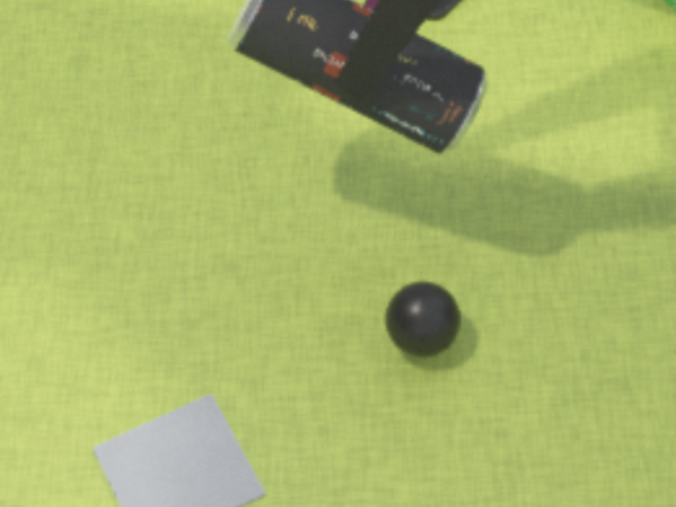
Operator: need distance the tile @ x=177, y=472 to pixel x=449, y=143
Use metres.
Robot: 0.232 meters
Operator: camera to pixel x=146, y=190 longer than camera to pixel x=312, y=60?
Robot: yes
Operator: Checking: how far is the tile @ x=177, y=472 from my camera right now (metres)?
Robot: 1.041 meters
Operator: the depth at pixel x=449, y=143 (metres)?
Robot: 1.011 meters
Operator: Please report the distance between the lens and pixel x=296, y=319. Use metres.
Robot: 1.097 meters
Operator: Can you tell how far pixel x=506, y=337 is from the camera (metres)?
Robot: 1.080 meters
